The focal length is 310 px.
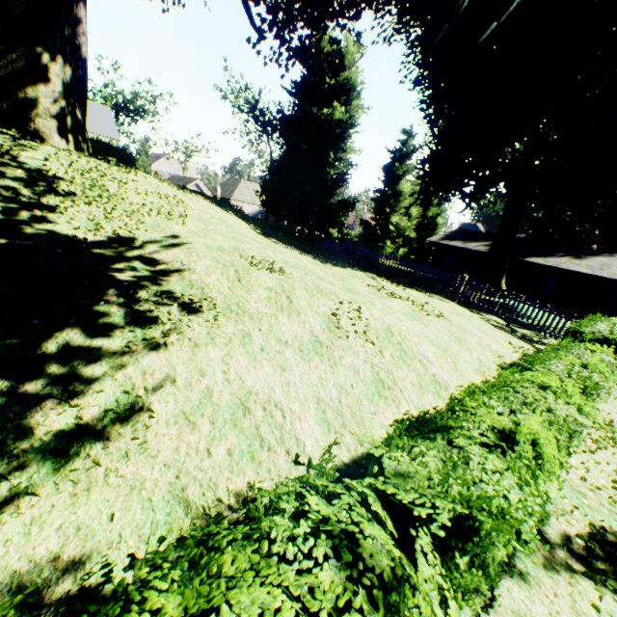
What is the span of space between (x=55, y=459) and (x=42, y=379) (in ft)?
3.61

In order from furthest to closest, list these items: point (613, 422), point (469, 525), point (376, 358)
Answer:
1. point (613, 422)
2. point (376, 358)
3. point (469, 525)

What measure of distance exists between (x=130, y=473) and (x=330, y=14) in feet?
73.4

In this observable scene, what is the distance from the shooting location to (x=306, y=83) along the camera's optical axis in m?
35.8

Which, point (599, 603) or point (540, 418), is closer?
point (540, 418)

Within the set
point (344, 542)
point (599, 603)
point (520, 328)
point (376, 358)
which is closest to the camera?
point (344, 542)

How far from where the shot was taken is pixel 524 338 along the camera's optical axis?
14.2 m

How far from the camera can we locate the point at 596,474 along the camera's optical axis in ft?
18.7

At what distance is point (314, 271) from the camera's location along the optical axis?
973 centimetres

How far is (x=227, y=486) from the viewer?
3822 millimetres

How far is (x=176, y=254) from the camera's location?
24.4ft

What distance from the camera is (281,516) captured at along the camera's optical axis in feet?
6.25

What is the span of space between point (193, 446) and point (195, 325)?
7.05ft

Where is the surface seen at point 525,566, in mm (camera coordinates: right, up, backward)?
(2605, -3091, -3697)

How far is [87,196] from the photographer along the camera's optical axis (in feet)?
26.9

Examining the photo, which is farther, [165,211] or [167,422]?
[165,211]

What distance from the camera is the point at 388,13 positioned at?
57.5ft

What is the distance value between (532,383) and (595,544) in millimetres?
2169

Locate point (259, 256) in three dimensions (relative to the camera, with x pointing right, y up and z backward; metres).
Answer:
(-1.45, 1.54, -9.20)

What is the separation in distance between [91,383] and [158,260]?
3796 millimetres

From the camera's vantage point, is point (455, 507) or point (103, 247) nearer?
point (455, 507)

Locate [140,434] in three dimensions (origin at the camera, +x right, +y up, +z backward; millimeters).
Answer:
(-2144, -1603, -3932)

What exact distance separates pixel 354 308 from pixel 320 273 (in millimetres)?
2479
